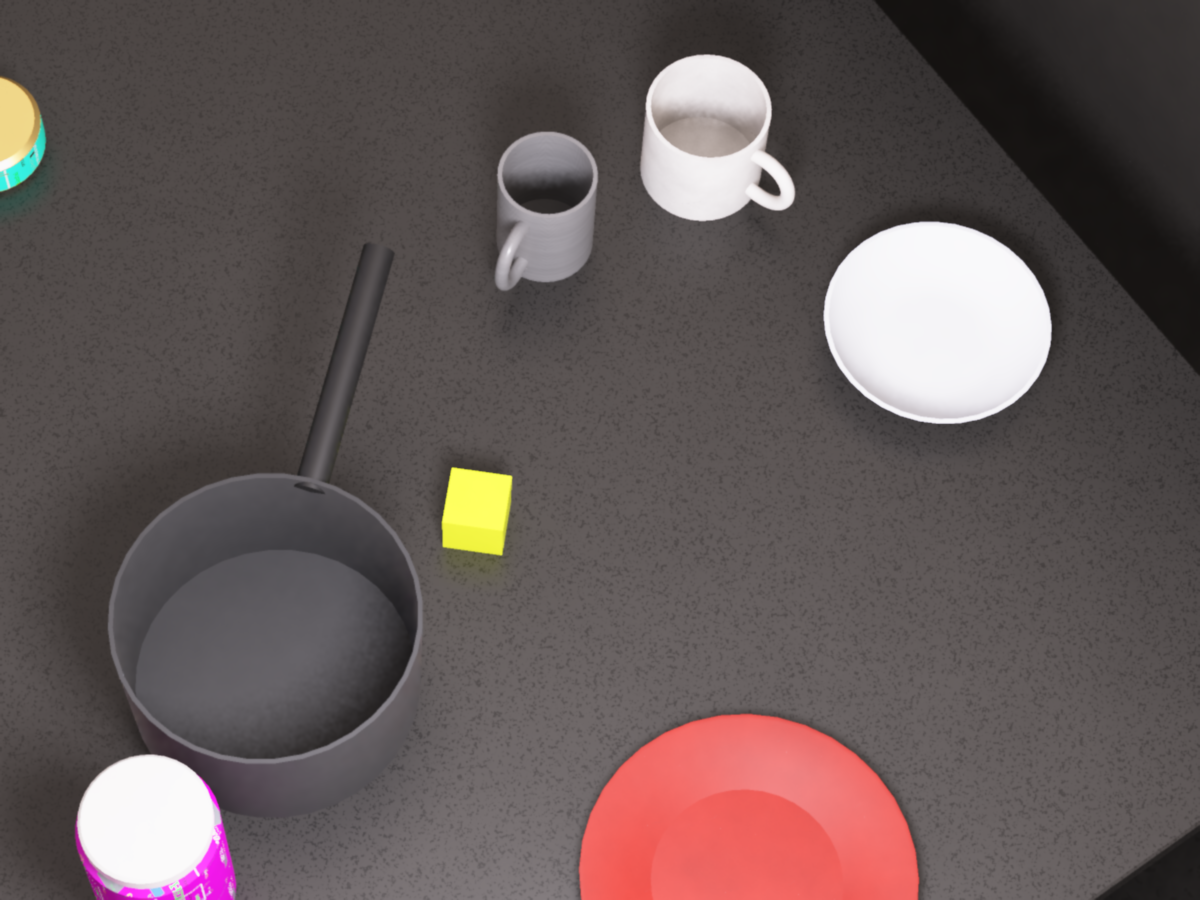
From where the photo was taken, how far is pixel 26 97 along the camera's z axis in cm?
211.9

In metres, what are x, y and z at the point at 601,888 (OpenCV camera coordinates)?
(0.001, 0.284, 1.901)

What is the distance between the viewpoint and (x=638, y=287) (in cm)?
211.2

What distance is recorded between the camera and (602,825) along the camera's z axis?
6.292 ft

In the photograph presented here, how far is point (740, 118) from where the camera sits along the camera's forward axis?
215.2 centimetres

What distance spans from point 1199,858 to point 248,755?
3.292 feet

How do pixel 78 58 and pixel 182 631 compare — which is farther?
pixel 78 58

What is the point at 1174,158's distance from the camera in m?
2.27

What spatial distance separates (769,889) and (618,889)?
100mm

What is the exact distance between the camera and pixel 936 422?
203.9cm

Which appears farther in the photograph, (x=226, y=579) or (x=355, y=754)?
(x=226, y=579)

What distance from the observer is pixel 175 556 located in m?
1.95

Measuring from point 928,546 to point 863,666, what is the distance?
0.336 ft

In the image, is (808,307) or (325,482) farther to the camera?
(808,307)

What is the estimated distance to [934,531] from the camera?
2.04 metres

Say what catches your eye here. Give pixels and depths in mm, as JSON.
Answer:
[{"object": "bowl", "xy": [937, 322], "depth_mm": 2105}]

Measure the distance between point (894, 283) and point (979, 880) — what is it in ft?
1.46

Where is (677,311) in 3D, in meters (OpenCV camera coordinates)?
(0.056, -0.099, 2.105)
